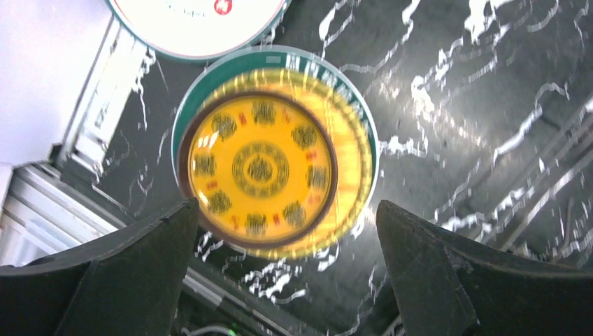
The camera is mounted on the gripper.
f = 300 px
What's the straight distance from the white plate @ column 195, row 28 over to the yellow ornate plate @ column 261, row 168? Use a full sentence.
The distance of the white plate @ column 195, row 28 from the yellow ornate plate @ column 261, row 168 is about 147 millimeters.

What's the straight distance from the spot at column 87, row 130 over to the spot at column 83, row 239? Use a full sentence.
The distance of the spot at column 87, row 130 from the spot at column 83, row 239 is about 138 millimeters.

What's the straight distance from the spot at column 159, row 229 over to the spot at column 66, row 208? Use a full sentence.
The distance of the spot at column 159, row 229 from the spot at column 66, row 208 is about 357 millimeters.

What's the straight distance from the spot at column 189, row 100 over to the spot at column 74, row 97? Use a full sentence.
The distance of the spot at column 189, row 100 from the spot at column 74, row 97 is about 185 millimeters.

